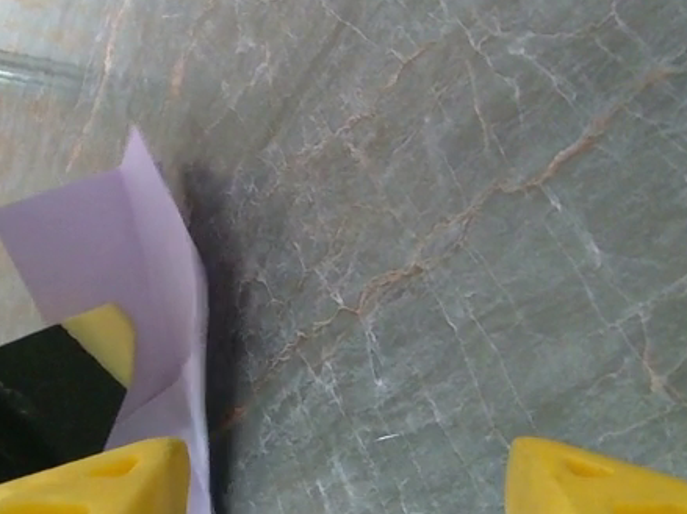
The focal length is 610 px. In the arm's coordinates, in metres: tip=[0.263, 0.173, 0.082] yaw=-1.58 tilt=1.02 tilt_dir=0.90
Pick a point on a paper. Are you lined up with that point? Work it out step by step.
Paper: pixel (85, 269)
Going straight down, the gripper lands at: (589, 414)
Offset right in the picture ≈ -0.189 m
Offset up in the picture ≈ 0.037 m
Picture right, in the arm's axes = (cos(yaw), sin(yaw)) = (cos(-1.58), sin(-1.58)) = (-0.009, -1.000)
Picture up, in the arm's axes = (-sin(yaw), cos(yaw)) = (1.000, -0.009)
Move = offset right * picture right + offset up * picture up = -0.189 * (-0.009, -1.000) + 0.037 * (1.000, -0.009) = (0.039, 0.189) m
New position = tip + move = (0.263, 0.173) + (0.039, 0.189) = (0.302, 0.362) m
Distance to move = sqrt(0.039^2 + 0.189^2) = 0.193 m
Lined up (within 0.02 m)? 0.193 >= 0.02, so no
